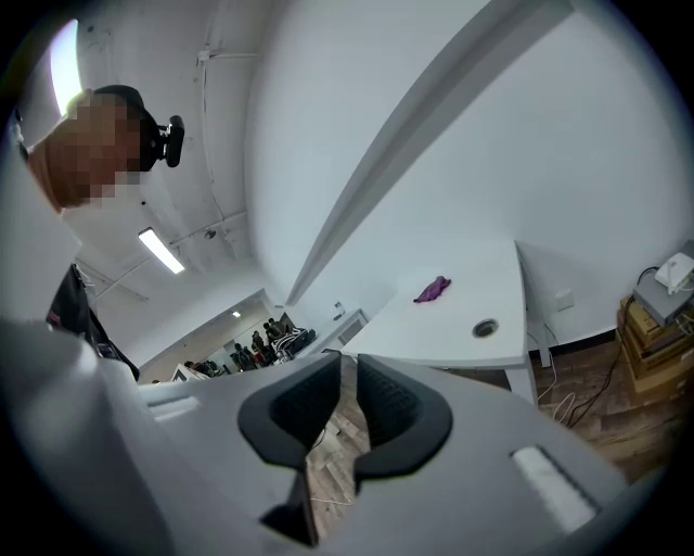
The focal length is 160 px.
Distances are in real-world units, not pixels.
A straight line from pixel 359,348 to pixel 403,275 would be 0.6 m long.
Out of pixel 362,287 and pixel 403,275, the one further from the camera is pixel 362,287.
Depth comparison of pixel 359,348 and pixel 260,280: the farther is pixel 260,280.
The camera is separated from pixel 209,358 by 3.4 m.
Pixel 356,314 has a depth from the camera of 1.6 m.
Measured point to point, pixel 362,287 and pixel 356,314 are 0.3 m apart.
The distance between the lens and pixel 439,245 is 0.8 m.
